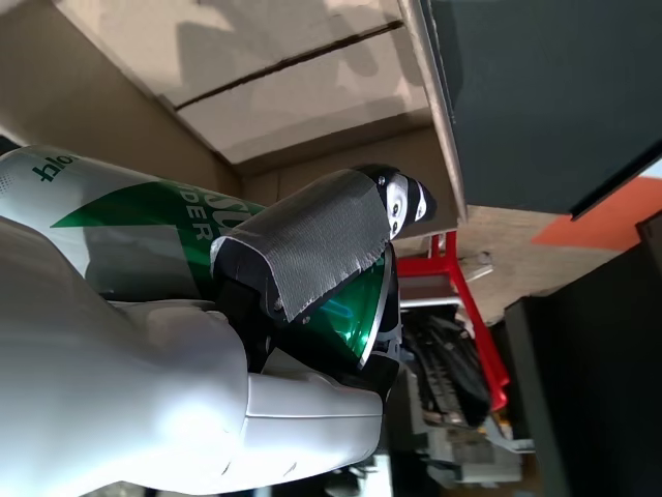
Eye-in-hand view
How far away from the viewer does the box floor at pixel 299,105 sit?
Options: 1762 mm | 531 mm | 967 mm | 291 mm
291 mm
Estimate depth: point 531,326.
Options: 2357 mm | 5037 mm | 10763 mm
2357 mm
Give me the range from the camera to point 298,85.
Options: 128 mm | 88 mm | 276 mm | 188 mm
276 mm
